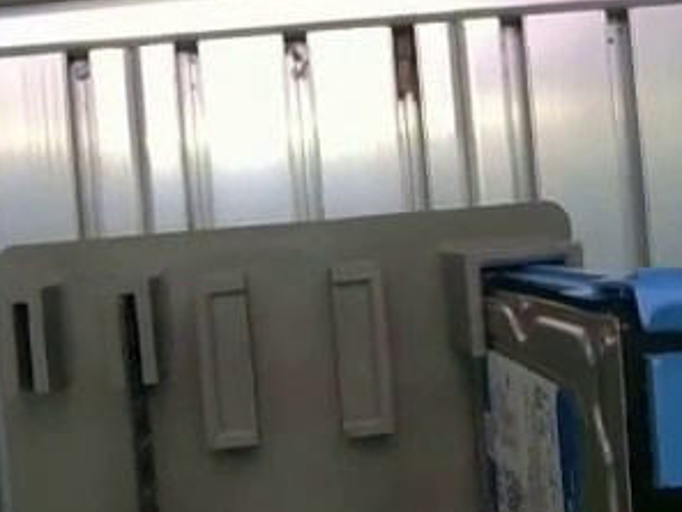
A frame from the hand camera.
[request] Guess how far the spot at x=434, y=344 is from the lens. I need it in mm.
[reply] 327
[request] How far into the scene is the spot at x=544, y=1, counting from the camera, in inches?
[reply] 13.3
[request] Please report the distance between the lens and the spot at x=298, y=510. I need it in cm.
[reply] 32.7
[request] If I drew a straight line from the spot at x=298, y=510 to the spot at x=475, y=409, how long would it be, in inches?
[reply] 2.8
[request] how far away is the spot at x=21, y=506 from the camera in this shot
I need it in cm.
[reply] 32.2
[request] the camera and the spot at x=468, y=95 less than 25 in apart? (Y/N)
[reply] Y
